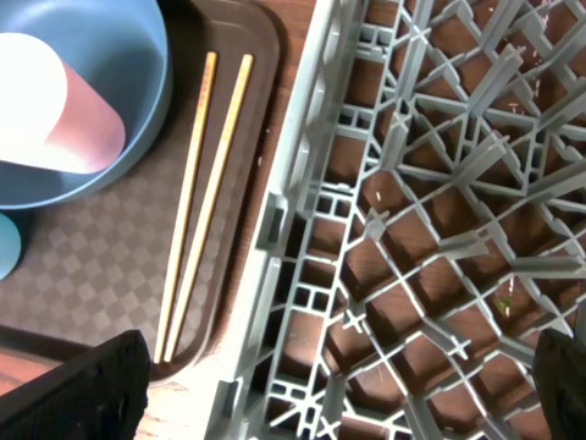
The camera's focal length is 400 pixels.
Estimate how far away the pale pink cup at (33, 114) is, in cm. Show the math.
Real size ~ 7.2 cm
Edges: (26, 164), (45, 44)
Size in pixels = sqrt((45 - 26)**2 + (164 - 44)**2) = 121 px
Distance = focal length * real size / size in pixels = 400 * 7.2 / 121 = 23.8 cm
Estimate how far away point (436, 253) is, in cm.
27.1
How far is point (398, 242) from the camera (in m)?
0.29
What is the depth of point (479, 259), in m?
0.28
